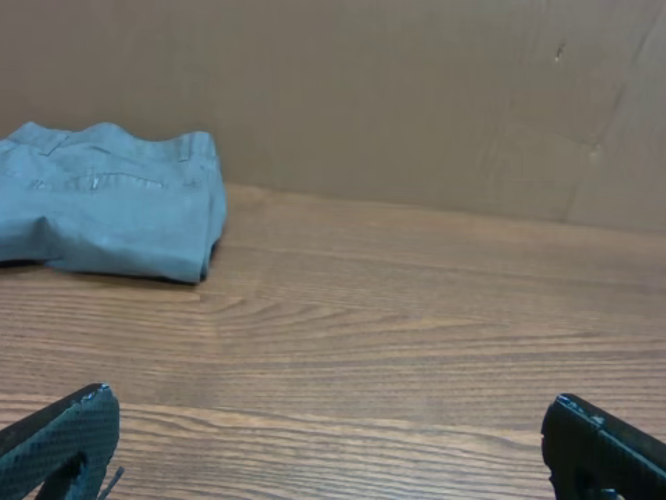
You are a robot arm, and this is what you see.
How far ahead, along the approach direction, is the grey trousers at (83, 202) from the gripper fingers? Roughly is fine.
About 32 centimetres.

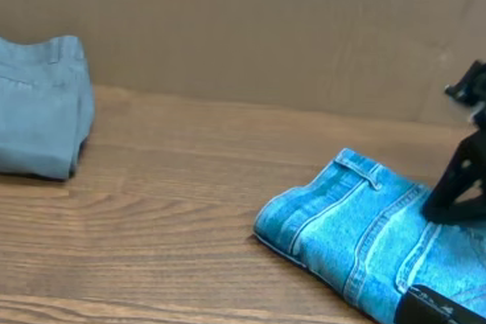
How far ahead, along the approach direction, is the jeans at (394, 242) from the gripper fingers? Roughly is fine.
About 21 centimetres.

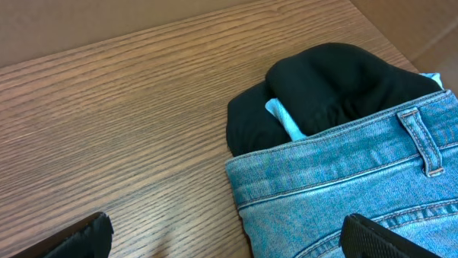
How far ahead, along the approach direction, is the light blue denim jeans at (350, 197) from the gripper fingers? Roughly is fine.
About 7 centimetres.

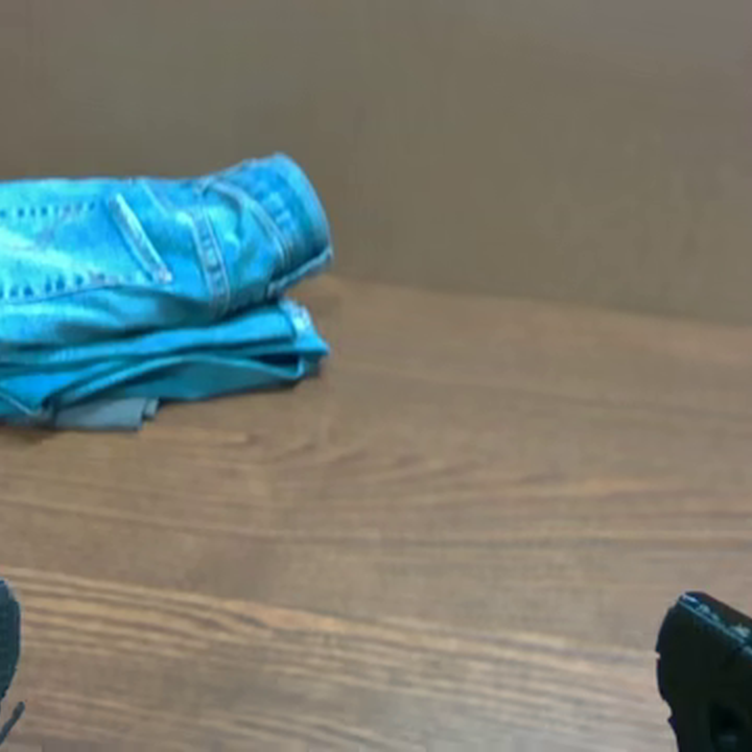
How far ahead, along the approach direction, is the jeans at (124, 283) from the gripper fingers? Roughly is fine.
About 30 centimetres.

